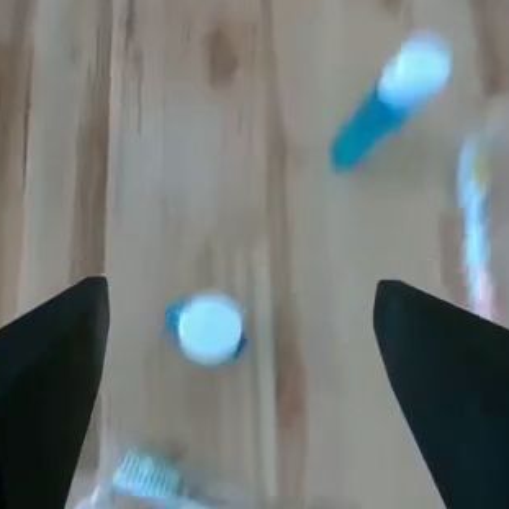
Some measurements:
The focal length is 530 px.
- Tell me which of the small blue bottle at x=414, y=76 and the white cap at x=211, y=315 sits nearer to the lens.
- Should be the white cap.
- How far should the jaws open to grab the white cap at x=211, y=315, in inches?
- The white cap at x=211, y=315: about 0.9 inches.
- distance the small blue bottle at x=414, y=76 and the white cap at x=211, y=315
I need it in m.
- The distance is about 0.126 meters.
